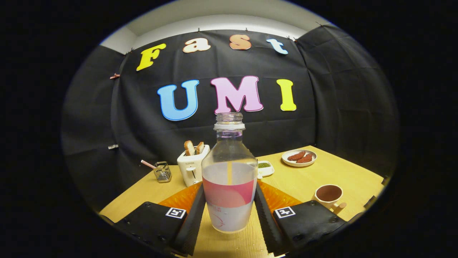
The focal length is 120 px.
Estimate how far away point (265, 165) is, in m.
0.583
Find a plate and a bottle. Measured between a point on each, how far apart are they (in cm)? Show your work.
Plate: at (290, 162), depth ~ 54.0 cm
Bottle: at (229, 162), depth ~ 10.1 cm
Offset across the image ~ 33.3 cm
Depth offset = 54.0 - 10.1 = 43.9 cm
Distance = sqrt(offset across the image**2 + depth offset**2) = sqrt(33.3**2 + 43.9**2) = 55.1 cm
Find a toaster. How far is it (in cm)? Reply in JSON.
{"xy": [188, 162], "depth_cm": 40.1}
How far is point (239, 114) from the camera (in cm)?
11.2
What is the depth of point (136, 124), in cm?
65.8
